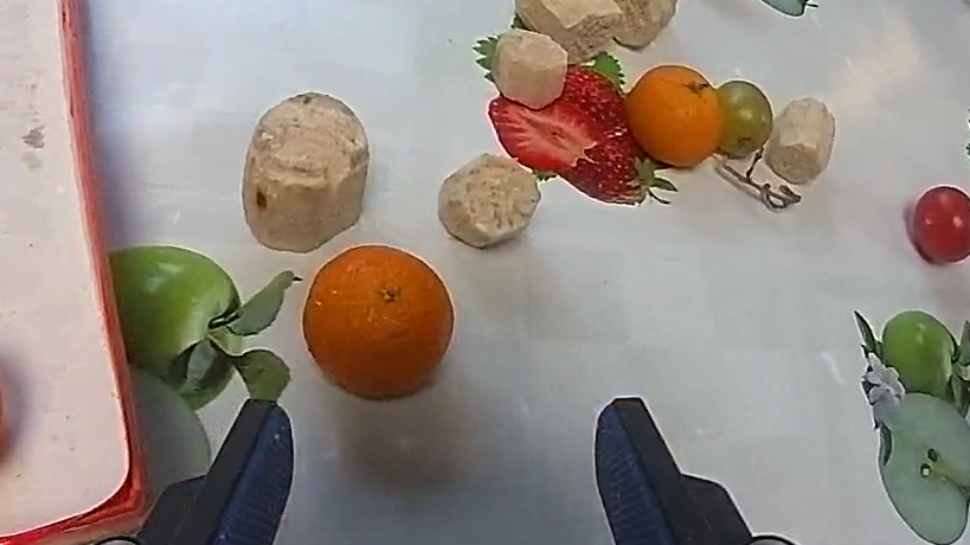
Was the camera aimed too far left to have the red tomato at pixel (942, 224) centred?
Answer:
yes
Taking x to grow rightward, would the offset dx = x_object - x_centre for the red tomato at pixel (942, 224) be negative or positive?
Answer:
positive
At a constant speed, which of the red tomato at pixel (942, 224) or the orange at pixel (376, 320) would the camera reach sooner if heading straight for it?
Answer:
the orange
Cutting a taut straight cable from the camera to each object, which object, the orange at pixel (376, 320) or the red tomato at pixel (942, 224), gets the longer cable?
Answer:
the red tomato
